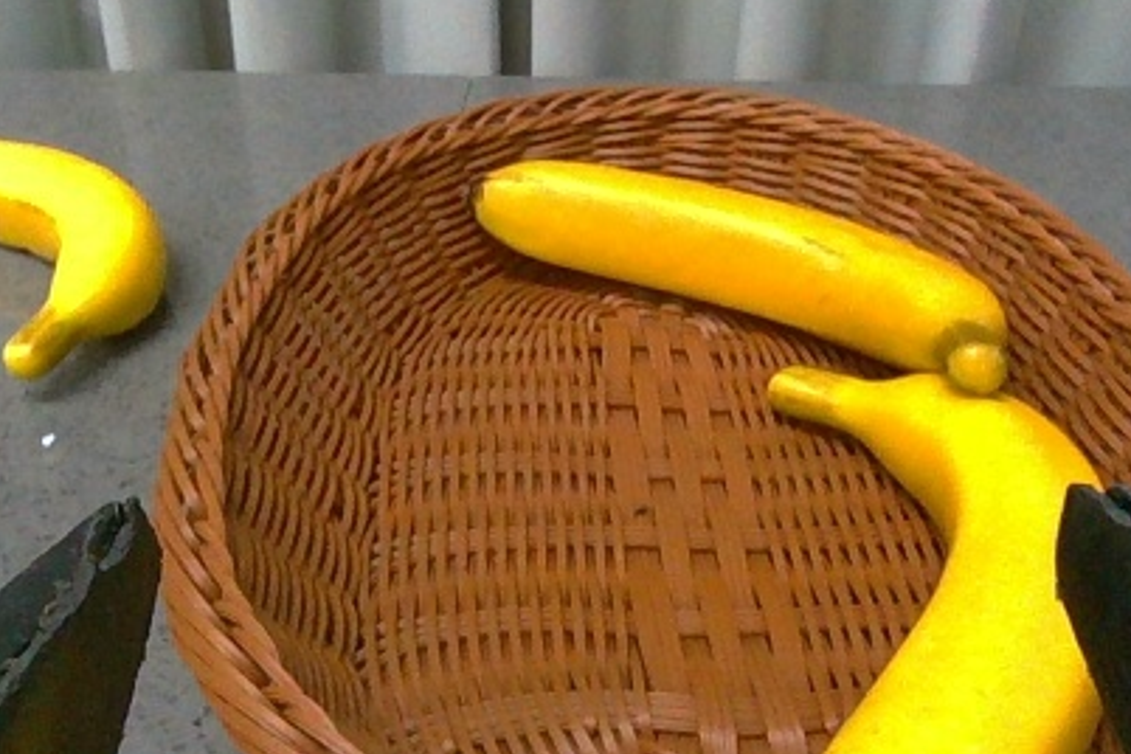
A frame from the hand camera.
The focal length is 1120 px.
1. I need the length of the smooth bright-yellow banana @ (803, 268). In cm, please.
18.0
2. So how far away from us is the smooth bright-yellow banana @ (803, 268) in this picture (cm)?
36.4
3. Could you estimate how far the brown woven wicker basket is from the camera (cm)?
28.5
